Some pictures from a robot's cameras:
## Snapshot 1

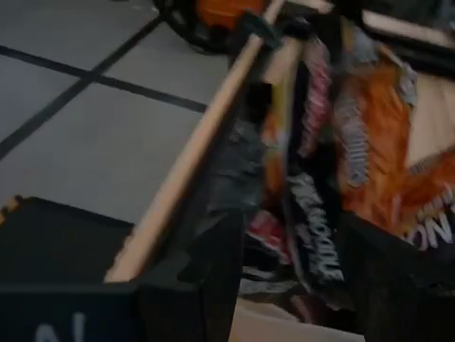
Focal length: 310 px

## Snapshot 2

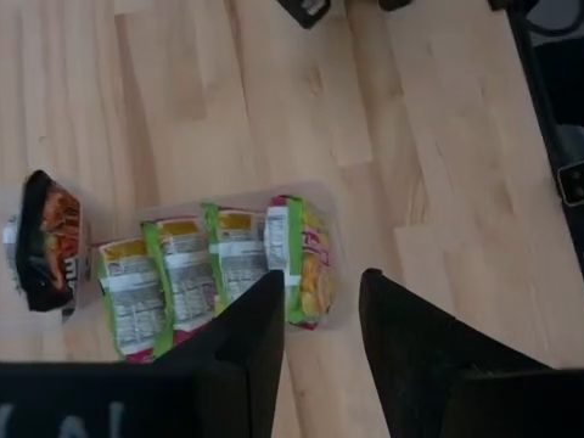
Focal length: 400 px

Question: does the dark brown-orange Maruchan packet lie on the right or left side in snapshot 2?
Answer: left

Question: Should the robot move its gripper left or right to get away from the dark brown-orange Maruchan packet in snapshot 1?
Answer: left

